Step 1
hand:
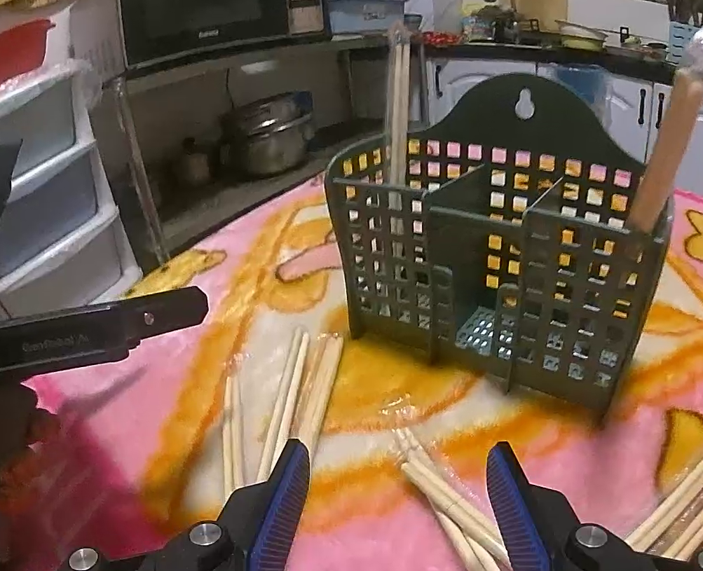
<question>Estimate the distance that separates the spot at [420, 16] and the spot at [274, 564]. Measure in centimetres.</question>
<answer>188.4 centimetres</answer>
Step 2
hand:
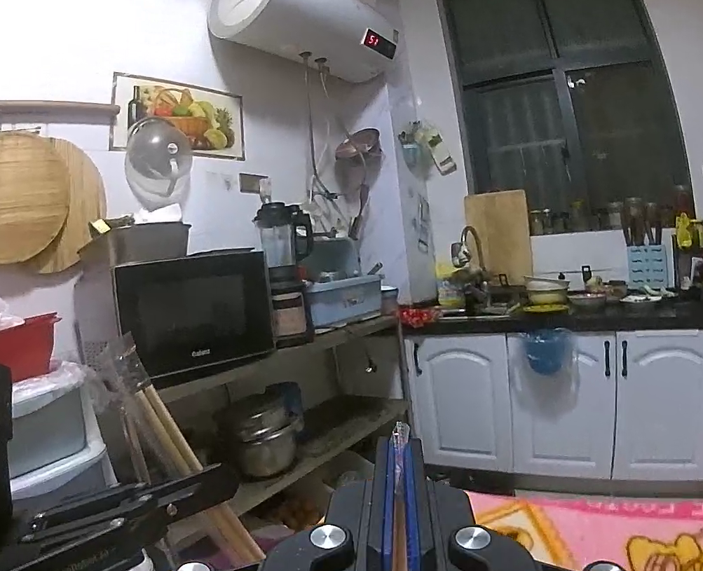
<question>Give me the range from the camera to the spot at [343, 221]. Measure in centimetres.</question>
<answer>210.6 centimetres</answer>
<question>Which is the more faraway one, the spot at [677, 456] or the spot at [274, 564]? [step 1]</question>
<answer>the spot at [677, 456]</answer>
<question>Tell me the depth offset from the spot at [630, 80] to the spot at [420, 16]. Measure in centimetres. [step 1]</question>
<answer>43.6 centimetres</answer>
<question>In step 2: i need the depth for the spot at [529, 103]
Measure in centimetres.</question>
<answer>205.9 centimetres</answer>
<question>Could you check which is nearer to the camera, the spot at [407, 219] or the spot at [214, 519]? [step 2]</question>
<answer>the spot at [214, 519]</answer>
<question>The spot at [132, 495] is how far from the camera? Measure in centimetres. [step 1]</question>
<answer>19.6 centimetres</answer>
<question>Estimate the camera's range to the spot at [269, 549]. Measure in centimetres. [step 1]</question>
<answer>7.4 centimetres</answer>
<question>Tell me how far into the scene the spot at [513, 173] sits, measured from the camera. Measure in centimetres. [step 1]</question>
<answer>23.8 centimetres</answer>
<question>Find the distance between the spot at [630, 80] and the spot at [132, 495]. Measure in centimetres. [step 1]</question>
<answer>157.4 centimetres</answer>
